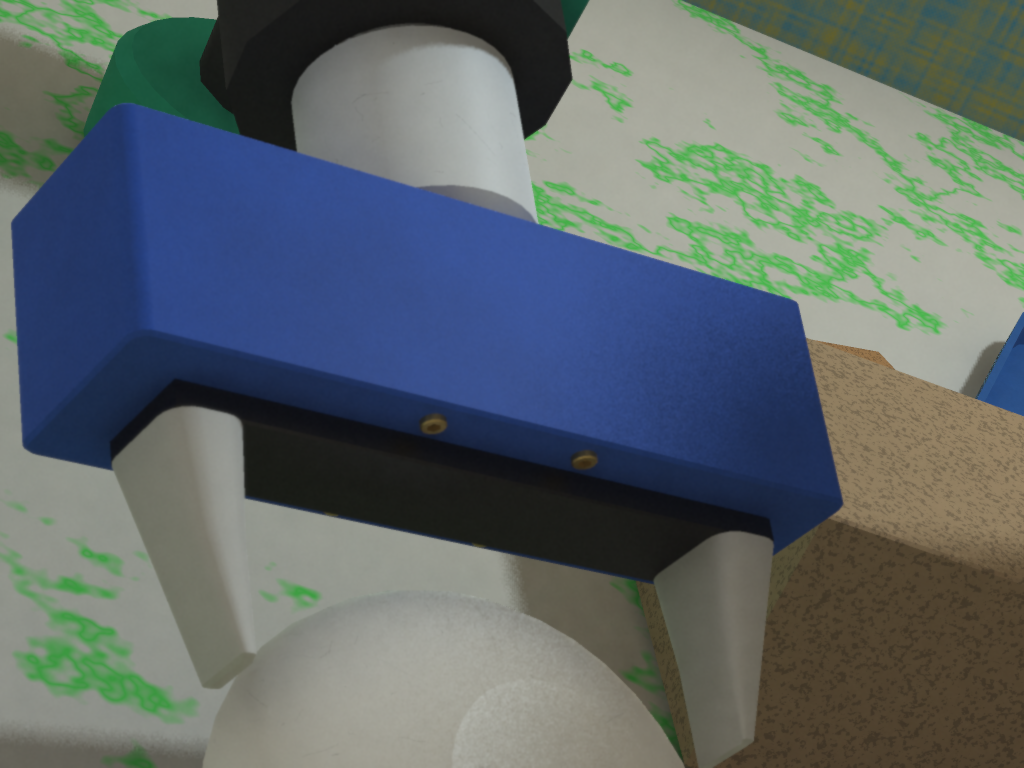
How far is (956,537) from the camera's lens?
2.098 ft

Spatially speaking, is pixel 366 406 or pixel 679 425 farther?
pixel 679 425

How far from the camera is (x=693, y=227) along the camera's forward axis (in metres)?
0.985

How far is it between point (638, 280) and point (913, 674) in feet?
0.541

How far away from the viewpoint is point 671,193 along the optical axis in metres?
1.007

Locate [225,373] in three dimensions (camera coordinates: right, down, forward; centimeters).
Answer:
(-4.8, -0.2, 45.6)

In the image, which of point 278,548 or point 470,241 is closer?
point 470,241

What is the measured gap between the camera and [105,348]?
1.470 ft

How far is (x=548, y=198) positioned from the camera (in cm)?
94.7

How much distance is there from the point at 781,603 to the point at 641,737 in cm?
16.1

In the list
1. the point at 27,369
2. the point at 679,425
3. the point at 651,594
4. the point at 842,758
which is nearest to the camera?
the point at 27,369

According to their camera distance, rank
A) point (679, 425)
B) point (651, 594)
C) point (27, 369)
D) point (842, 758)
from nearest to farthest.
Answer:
1. point (27, 369)
2. point (679, 425)
3. point (842, 758)
4. point (651, 594)

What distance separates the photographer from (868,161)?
1149 mm

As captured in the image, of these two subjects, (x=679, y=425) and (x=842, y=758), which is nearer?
(x=679, y=425)

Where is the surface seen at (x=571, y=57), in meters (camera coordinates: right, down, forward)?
(0.024, -0.133, 1.098)

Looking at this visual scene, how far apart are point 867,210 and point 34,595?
1.854ft

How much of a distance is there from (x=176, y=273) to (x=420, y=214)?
2.38 inches

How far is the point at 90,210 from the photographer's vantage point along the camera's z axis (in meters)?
0.464

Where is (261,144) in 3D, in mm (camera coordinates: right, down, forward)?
(-45, -43, 480)

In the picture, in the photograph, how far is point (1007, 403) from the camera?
0.953 meters

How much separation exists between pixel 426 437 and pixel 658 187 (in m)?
0.534

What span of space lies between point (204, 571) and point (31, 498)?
0.196 metres

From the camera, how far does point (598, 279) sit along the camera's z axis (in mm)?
518
